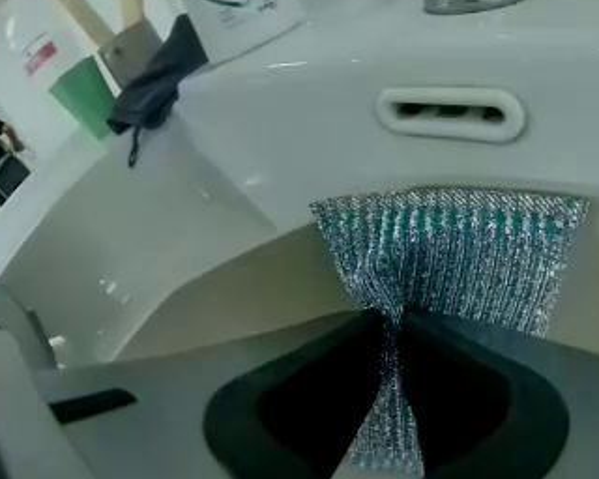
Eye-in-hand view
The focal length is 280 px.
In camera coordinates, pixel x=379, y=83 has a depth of 0.09 m.
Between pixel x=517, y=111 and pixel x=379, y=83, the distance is 0.05 m.
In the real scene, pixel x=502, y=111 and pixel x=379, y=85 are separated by 0.05 m, point to point.
